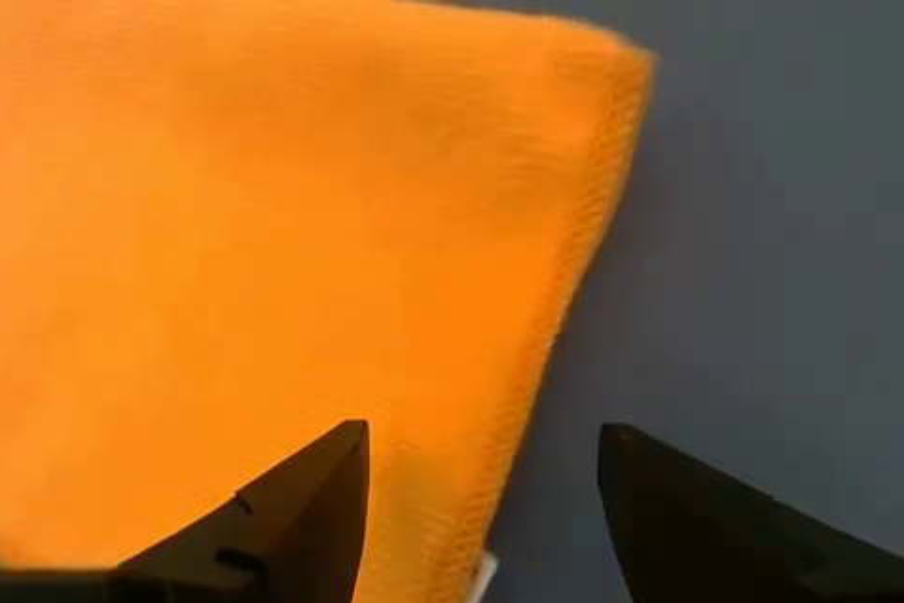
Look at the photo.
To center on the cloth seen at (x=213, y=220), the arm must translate left.
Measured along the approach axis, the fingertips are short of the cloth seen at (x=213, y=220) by 2.3 inches.
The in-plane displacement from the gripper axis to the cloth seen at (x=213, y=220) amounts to 2.5 inches left and 1.2 inches up.
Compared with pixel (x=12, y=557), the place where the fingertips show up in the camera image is higher.
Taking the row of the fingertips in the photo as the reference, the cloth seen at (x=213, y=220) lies above it.
